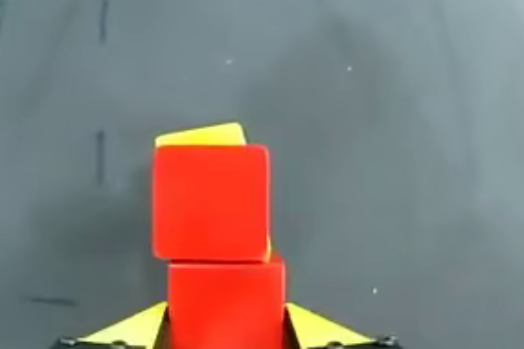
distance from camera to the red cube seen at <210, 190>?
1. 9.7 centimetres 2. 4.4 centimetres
1
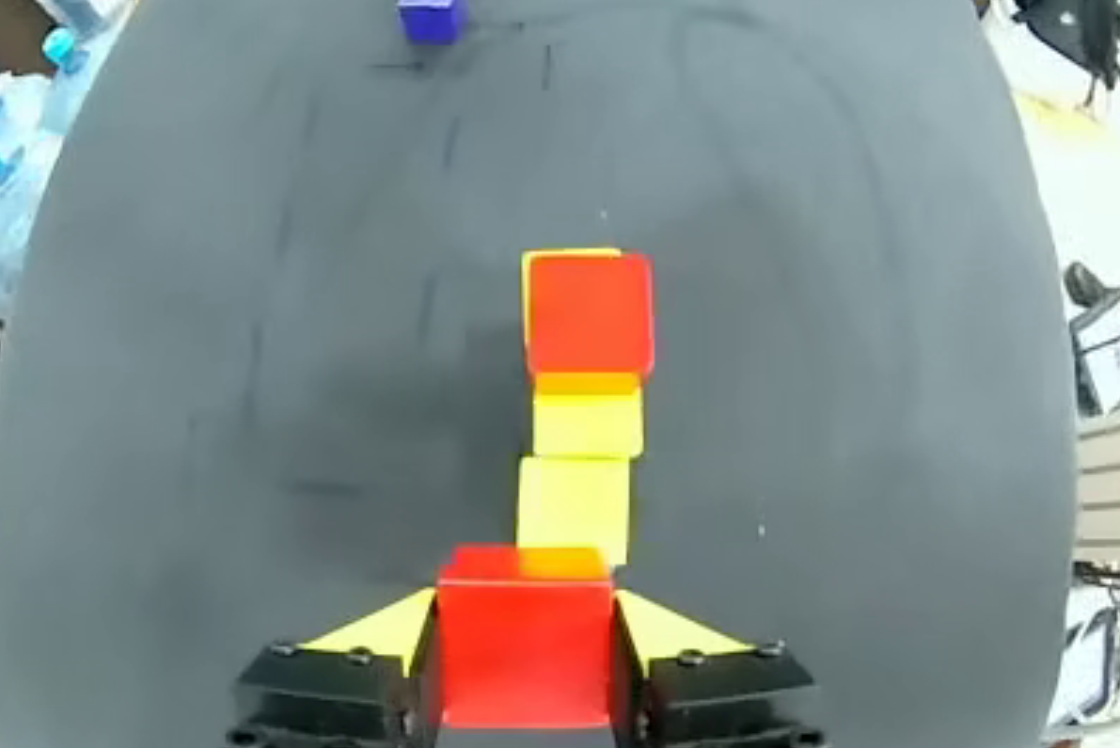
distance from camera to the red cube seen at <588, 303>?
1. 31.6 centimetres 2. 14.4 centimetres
2
